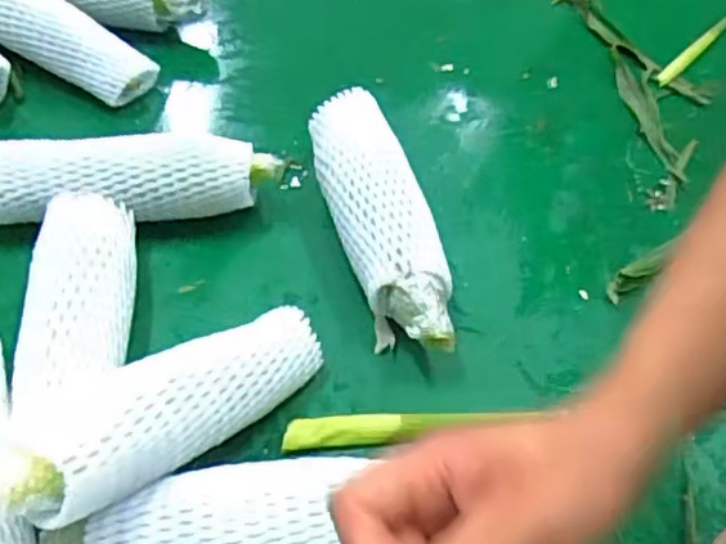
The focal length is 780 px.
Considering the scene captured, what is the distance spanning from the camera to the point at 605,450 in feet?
0.98

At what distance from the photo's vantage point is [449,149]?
745mm

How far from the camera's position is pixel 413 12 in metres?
0.97

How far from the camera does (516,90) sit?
2.654 feet

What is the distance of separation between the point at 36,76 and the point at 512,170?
0.46 m

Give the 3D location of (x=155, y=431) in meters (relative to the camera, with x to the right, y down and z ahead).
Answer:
(-0.117, 0.091, 0.446)

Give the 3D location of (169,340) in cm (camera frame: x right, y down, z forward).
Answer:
(-14.1, 5.1, 58.2)

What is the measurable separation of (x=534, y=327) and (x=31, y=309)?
362mm

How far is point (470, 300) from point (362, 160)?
140 millimetres

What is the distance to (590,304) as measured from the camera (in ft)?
2.05

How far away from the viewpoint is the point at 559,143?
0.76m

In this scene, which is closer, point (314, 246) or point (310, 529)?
point (310, 529)

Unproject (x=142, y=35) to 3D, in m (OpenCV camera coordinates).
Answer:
(-0.228, -0.244, 0.850)

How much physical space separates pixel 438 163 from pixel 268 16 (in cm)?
32.0

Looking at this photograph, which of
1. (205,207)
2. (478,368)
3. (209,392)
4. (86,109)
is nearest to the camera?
(209,392)

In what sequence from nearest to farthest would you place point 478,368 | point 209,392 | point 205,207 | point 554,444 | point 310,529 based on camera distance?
point 554,444 → point 310,529 → point 209,392 → point 478,368 → point 205,207

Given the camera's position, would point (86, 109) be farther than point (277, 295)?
Yes

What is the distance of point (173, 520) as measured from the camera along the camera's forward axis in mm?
434

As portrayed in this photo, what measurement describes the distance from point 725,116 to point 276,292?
0.51 meters

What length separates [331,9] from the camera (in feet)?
3.09

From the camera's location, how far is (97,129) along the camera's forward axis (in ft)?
2.51

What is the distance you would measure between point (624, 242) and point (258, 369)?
14.03 inches
